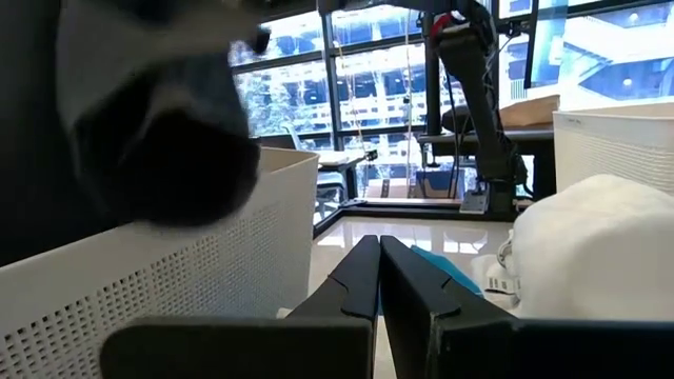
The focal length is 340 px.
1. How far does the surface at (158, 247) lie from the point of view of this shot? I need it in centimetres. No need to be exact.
19 centimetres
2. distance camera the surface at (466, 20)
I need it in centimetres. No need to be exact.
52 centimetres
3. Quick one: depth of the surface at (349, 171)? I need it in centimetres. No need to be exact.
266 centimetres
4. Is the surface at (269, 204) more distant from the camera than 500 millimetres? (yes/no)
No
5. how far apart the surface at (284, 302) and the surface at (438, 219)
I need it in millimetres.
569 millimetres
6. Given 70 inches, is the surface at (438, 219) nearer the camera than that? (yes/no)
Yes
